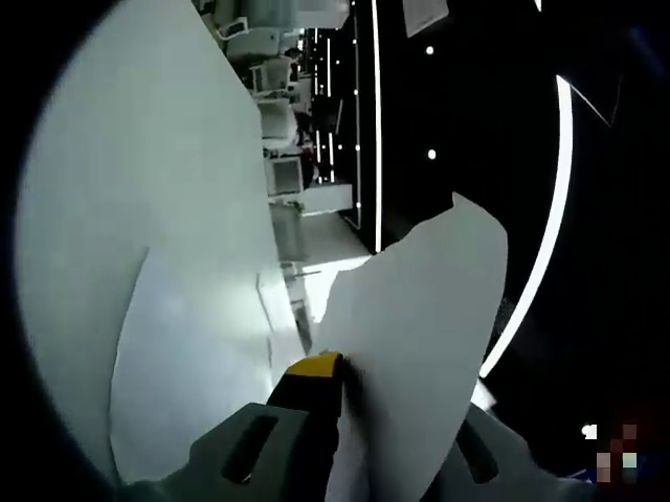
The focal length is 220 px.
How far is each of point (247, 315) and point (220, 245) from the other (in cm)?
12.2

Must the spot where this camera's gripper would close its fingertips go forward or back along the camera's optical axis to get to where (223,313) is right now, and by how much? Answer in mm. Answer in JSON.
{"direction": "forward", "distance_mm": 82}

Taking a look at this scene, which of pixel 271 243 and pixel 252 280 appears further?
pixel 271 243

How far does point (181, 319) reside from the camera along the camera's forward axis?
0.386 feet

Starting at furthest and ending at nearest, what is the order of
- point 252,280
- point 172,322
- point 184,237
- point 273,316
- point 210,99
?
point 273,316, point 252,280, point 210,99, point 184,237, point 172,322

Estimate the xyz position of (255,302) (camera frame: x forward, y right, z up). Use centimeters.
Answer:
(37.2, -18.4, -9.4)

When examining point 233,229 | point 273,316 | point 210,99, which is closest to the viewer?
point 210,99

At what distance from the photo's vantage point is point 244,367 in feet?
0.717

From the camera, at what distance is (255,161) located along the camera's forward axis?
596 mm

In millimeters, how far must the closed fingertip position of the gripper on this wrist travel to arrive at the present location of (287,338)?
634

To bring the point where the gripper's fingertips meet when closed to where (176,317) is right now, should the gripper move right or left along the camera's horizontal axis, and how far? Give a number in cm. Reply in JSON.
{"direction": "left", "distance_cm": 12.3}

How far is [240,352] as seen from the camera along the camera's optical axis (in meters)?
0.222

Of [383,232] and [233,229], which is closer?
[233,229]

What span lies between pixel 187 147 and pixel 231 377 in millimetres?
233

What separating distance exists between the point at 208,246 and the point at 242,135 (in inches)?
13.39

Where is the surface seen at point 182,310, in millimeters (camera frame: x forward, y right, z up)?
(123, -129, -43)

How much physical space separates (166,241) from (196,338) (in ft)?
0.259

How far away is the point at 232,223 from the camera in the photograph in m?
0.306

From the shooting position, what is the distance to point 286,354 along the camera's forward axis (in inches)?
22.17

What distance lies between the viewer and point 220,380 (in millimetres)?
147

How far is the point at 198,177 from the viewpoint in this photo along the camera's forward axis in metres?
0.179

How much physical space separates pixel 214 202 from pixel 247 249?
170 mm

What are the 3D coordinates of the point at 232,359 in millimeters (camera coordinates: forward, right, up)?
(194, -134, -118)

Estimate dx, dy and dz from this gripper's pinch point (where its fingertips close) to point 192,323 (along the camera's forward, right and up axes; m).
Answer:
(0.008, -0.126, -0.006)

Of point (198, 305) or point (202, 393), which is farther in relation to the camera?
point (198, 305)

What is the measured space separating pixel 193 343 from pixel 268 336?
0.998 ft

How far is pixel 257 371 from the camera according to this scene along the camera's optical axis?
0.856 ft
